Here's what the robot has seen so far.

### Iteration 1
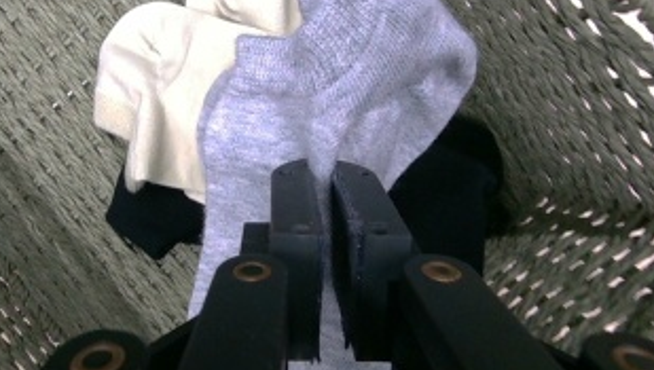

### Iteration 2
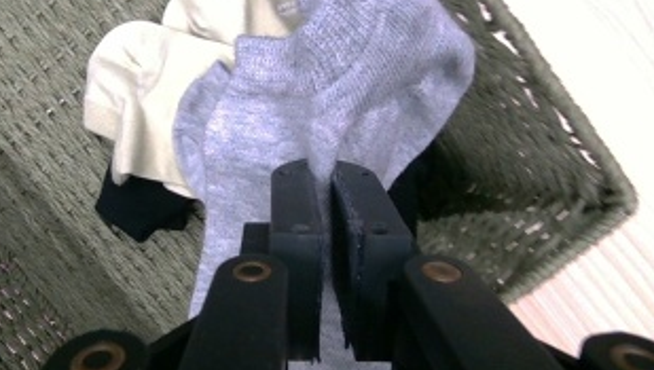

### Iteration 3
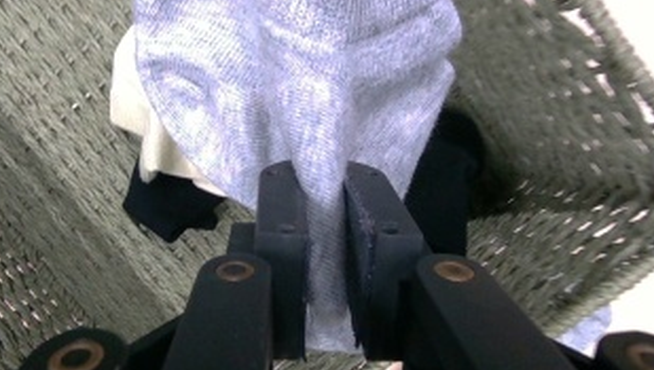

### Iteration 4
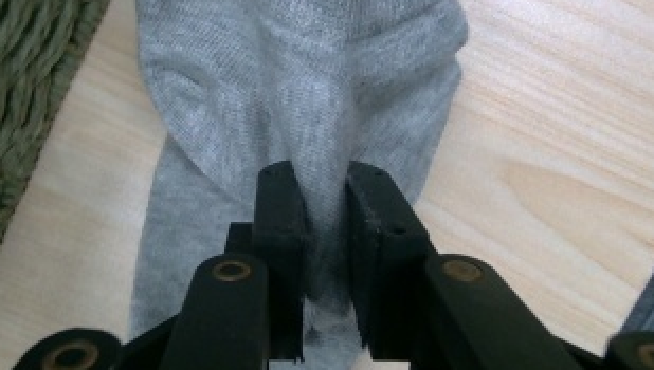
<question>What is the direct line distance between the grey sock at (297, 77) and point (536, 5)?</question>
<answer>around 9.1 centimetres</answer>
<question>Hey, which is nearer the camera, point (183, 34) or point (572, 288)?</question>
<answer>point (183, 34)</answer>
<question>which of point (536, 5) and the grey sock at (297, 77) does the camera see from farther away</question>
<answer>point (536, 5)</answer>
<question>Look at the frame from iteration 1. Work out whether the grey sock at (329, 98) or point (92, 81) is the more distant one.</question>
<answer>point (92, 81)</answer>
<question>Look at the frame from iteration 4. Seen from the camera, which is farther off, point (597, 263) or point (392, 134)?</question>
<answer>point (597, 263)</answer>
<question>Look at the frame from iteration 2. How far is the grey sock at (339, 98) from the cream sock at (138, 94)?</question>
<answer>around 15.5 centimetres</answer>
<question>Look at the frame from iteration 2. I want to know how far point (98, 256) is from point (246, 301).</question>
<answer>around 23.6 centimetres</answer>
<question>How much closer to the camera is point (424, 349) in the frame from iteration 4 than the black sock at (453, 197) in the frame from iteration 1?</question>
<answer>12.4 centimetres</answer>
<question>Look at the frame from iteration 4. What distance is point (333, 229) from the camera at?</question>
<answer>around 9.6 centimetres</answer>
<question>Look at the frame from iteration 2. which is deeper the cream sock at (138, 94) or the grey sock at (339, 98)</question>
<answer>the cream sock</answer>
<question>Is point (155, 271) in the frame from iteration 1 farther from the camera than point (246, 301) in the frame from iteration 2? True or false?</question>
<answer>true</answer>
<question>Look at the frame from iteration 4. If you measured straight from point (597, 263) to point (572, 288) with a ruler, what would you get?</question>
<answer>around 1.1 centimetres</answer>
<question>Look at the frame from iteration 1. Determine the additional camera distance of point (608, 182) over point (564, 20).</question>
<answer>around 3.8 centimetres</answer>
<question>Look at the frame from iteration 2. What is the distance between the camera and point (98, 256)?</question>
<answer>around 26.2 centimetres</answer>
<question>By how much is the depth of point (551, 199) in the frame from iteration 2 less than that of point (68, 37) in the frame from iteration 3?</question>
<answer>3.3 centimetres</answer>
